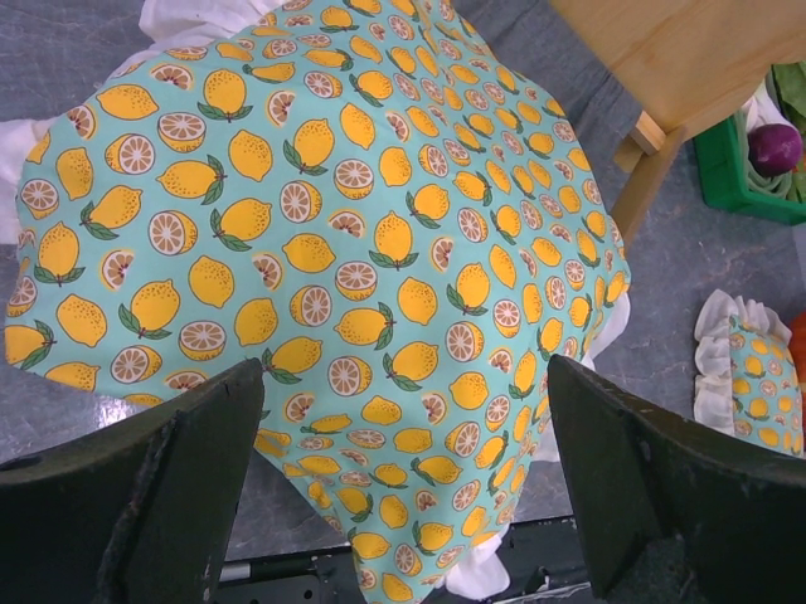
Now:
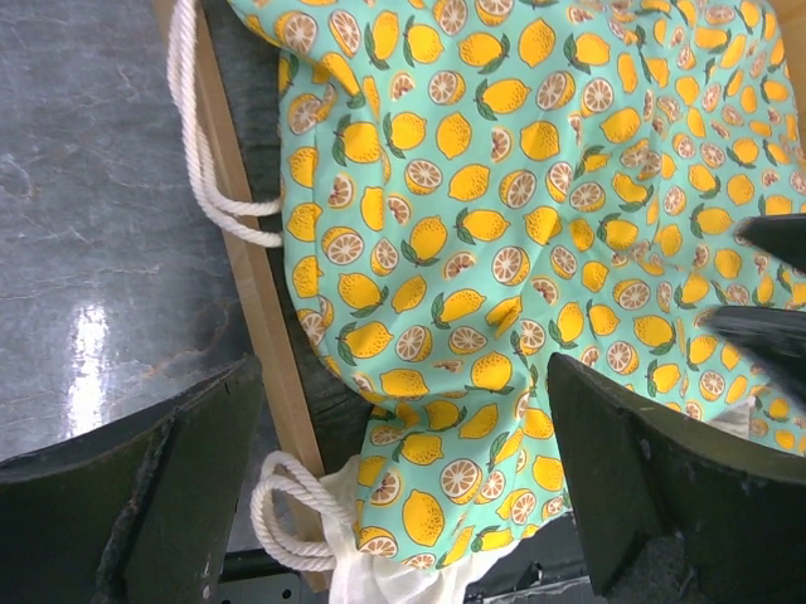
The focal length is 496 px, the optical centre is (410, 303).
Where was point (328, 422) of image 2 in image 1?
hidden
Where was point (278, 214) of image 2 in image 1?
hidden
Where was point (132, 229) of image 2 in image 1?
hidden
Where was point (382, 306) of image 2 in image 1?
hidden
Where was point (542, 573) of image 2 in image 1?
[549, 578]
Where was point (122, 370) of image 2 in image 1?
hidden
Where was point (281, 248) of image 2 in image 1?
hidden
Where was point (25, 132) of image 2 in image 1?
hidden
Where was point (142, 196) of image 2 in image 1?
hidden
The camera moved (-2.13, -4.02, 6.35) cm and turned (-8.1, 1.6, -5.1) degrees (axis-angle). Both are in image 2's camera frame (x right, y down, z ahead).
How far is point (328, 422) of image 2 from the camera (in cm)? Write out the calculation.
Same point in image 1: hidden, so can't triangulate
Depth by eye ≈ 28.3 cm
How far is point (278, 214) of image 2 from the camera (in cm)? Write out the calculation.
Same point in image 1: hidden, so can't triangulate
Depth by eye ≈ 25.7 cm
